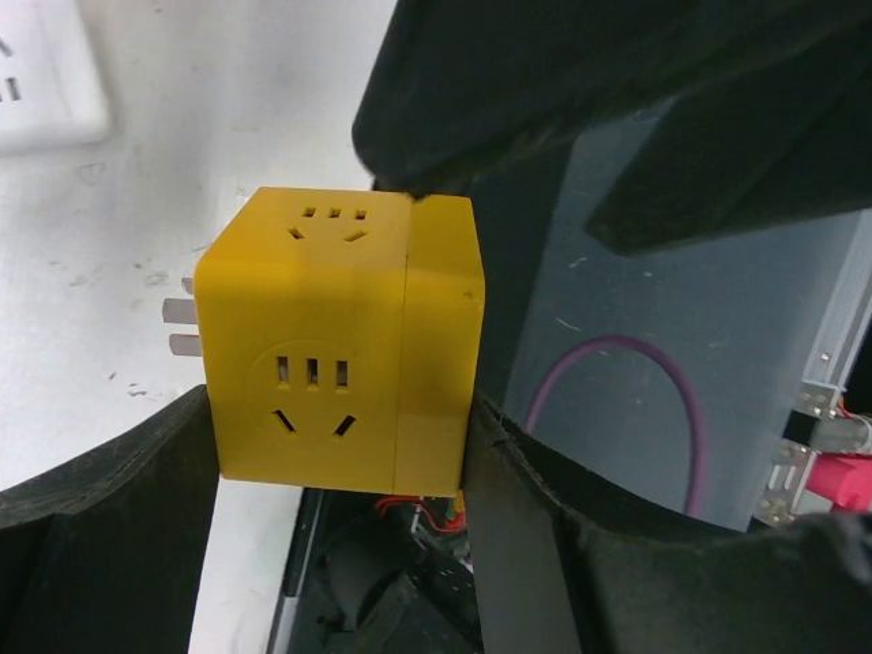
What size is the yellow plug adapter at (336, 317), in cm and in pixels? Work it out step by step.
Actual size ≈ 7.1 cm
Opposite edges: (326, 488), (344, 191)
Size in the image = √((344 − 326)² + (488 − 191)²) = 298 px
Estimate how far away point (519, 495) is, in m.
0.09
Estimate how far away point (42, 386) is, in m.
0.29
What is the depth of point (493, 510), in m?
0.11
